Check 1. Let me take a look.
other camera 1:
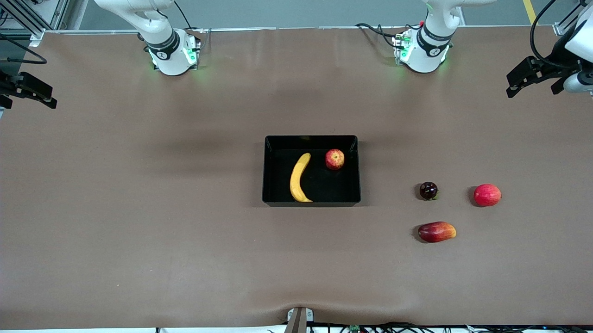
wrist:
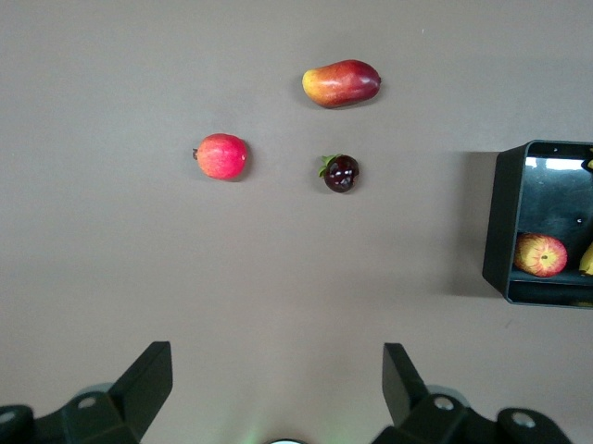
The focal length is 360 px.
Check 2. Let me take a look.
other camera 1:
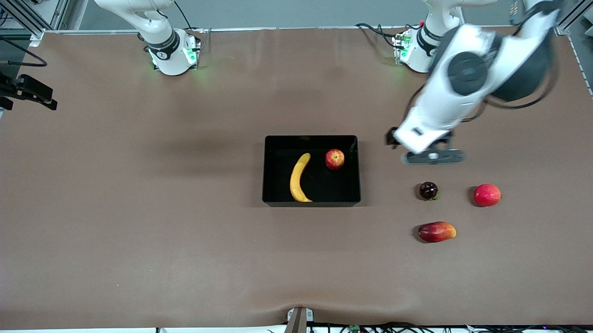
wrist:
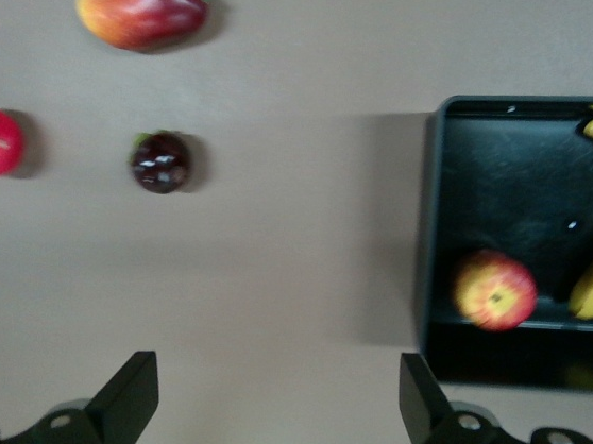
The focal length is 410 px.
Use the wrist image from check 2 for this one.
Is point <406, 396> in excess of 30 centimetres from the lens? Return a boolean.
false

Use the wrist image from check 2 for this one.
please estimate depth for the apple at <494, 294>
The depth is 36.5 centimetres.

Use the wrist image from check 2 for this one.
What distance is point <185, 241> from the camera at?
Depth: 46.4 centimetres.

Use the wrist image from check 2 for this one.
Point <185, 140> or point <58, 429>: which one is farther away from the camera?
That's point <185, 140>.

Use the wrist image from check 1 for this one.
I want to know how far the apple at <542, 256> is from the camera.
Looks like 55.5 centimetres.

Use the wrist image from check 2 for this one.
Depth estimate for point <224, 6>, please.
Around 39.9 centimetres.

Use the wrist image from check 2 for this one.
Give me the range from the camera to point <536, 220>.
Maybe 40.8 centimetres.

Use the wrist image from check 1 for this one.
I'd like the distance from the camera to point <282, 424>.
69.3 centimetres.

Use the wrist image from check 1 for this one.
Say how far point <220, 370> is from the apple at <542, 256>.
roughly 59.3 centimetres

